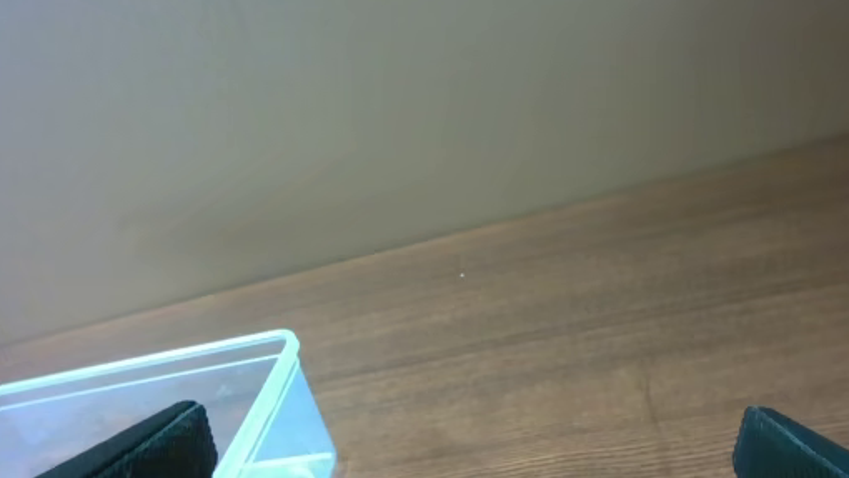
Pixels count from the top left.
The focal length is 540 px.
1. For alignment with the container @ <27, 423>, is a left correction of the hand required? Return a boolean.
True
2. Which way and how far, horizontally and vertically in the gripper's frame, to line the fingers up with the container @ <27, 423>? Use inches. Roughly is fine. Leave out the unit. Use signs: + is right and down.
[-12, 8]
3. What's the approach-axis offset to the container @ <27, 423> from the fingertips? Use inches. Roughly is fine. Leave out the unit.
8
